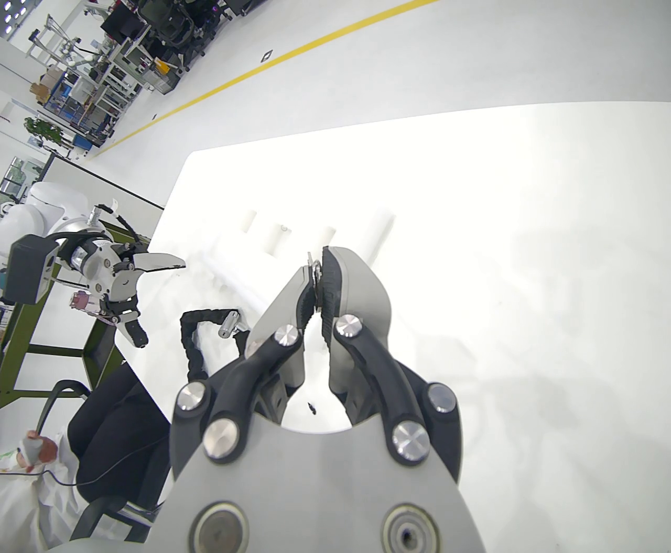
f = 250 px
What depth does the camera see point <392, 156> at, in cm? It's 34.3 cm away.
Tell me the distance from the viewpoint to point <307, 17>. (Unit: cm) Close to 186.4 cm.
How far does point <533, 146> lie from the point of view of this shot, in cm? It's roughly 24.9 cm from the lens.
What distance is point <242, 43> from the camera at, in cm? About 239.8 cm from the camera.
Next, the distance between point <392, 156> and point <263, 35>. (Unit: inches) About 110.3 in, straight-line.
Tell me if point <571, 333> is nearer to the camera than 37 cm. yes
